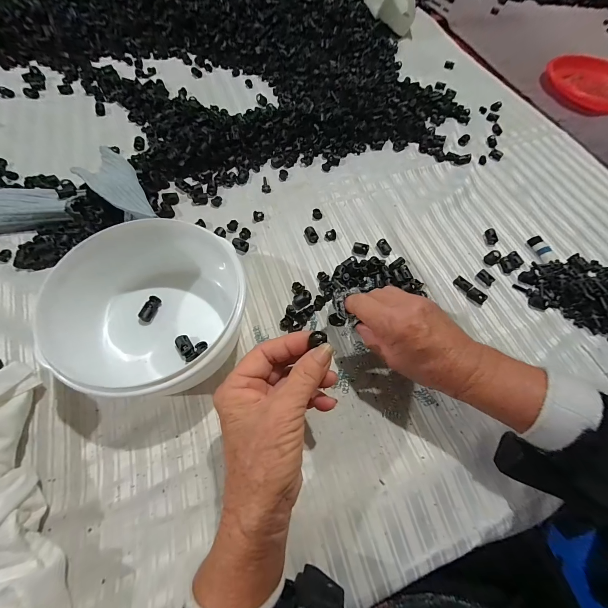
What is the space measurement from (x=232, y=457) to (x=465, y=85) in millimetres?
740

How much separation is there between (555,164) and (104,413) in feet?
2.319

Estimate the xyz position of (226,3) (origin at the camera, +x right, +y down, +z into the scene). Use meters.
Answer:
(-0.145, -0.565, 0.543)

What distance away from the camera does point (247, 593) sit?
160mm

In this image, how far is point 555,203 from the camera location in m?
0.427

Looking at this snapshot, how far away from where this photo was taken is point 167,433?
10.05 inches

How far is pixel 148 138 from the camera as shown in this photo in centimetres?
43.2

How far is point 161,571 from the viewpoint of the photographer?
0.213 m

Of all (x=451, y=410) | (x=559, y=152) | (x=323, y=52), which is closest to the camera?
(x=451, y=410)

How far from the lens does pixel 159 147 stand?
412mm

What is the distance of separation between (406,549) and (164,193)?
457 millimetres

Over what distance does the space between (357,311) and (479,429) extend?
16.1 cm

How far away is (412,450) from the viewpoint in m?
0.262

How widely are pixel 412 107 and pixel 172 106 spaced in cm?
39.1

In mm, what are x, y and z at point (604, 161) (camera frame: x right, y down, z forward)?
(495, -236, 477)

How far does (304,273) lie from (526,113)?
0.556 meters

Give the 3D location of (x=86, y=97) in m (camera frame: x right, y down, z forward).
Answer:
(-0.358, -0.340, 0.475)

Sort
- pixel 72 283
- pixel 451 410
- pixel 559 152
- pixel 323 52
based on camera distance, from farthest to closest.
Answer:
1. pixel 323 52
2. pixel 559 152
3. pixel 451 410
4. pixel 72 283

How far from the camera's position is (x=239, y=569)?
15.7cm

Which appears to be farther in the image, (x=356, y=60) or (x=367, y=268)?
(x=356, y=60)

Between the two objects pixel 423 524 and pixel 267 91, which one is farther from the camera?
pixel 267 91

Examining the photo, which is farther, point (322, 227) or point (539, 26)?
point (539, 26)

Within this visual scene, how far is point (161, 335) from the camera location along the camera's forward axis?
29.5 cm
